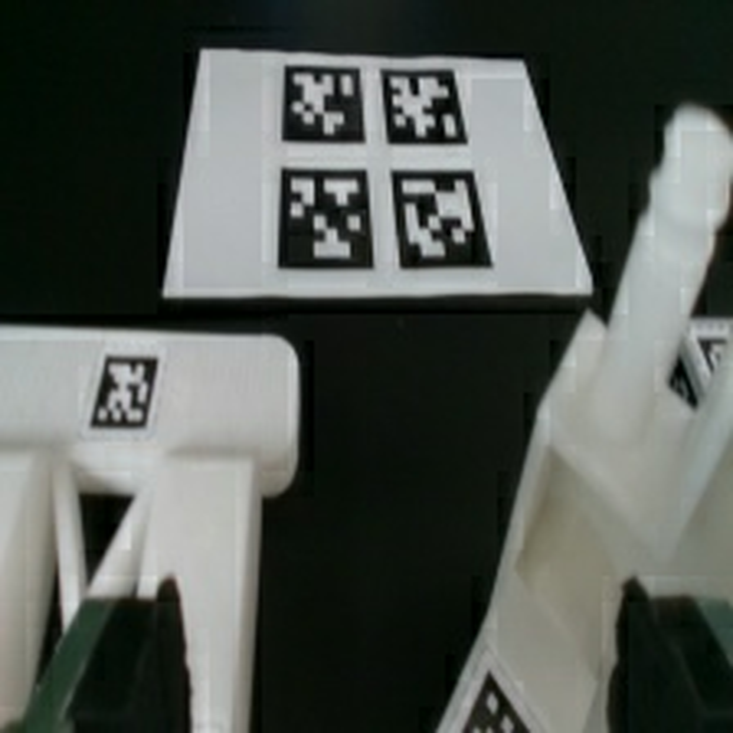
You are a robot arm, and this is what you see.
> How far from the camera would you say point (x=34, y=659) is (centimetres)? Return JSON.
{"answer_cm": 16.8}
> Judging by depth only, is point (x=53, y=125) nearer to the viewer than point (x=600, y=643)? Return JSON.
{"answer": false}
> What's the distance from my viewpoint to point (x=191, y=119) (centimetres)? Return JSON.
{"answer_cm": 30.0}
